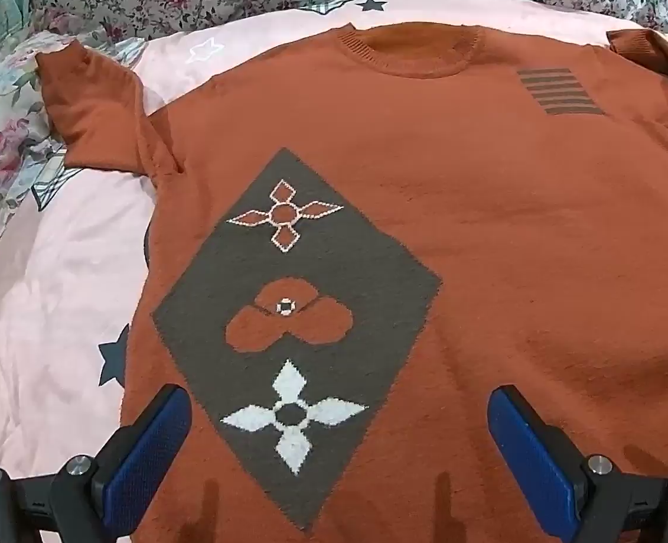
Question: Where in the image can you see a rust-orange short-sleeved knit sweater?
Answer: 494,216

